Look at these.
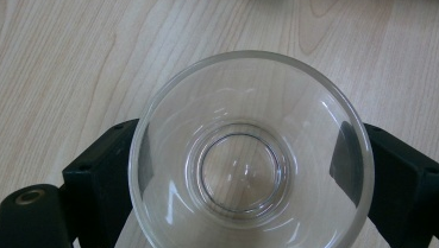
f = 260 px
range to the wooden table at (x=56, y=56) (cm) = 18.2
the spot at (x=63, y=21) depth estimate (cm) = 18.7
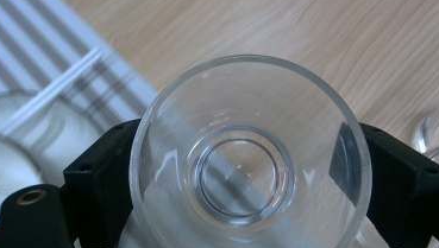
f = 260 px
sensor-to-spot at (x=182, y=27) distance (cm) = 24.2
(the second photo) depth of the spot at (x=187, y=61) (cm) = 23.3
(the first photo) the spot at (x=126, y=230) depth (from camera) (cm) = 15.5
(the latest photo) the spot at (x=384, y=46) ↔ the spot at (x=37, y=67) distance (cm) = 31.5
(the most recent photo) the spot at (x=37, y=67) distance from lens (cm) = 24.2
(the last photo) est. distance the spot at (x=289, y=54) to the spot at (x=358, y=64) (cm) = 5.9
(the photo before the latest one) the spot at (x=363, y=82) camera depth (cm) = 16.7
